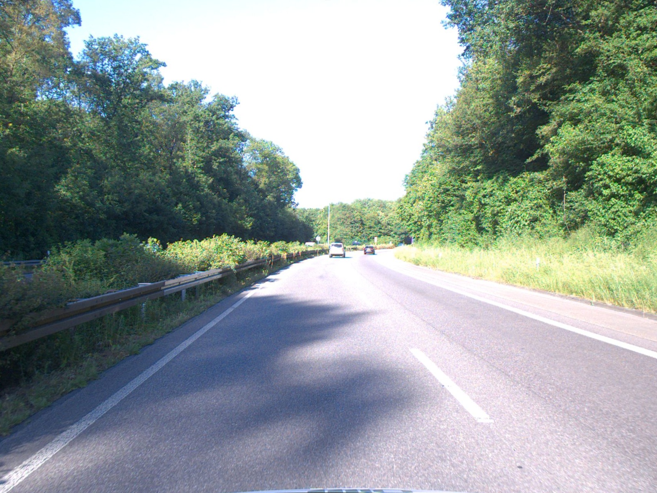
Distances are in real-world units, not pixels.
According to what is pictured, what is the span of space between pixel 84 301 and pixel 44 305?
57.3 inches

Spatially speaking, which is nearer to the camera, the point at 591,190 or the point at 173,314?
the point at 173,314

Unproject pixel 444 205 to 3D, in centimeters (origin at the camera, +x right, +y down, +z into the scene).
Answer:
(1201, -400, 6850)

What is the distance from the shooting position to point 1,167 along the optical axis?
128ft

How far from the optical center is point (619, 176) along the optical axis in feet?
88.5

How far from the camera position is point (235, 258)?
80.2ft

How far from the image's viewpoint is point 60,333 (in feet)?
28.7

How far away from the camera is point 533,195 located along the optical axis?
3600 cm

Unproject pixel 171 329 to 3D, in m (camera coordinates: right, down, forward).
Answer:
(-2.77, 1.40, 11.71)

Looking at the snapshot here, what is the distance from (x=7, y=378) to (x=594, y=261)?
807 inches

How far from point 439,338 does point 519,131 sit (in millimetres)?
31011

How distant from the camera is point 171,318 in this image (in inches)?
498

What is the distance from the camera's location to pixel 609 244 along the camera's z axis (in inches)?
931

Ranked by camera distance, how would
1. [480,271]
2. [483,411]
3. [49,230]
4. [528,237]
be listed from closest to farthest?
1. [483,411]
2. [480,271]
3. [528,237]
4. [49,230]

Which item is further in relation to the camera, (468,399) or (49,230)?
(49,230)

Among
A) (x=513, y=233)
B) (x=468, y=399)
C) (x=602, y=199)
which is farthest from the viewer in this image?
(x=513, y=233)

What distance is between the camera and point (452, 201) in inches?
2519

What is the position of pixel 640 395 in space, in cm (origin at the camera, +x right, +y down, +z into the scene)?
(326, 148, 695)

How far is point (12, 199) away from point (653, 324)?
3760 cm

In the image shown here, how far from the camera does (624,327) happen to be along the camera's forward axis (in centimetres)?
1312

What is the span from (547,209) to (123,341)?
1194 inches

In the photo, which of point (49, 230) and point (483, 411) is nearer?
point (483, 411)

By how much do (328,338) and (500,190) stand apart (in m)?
36.4
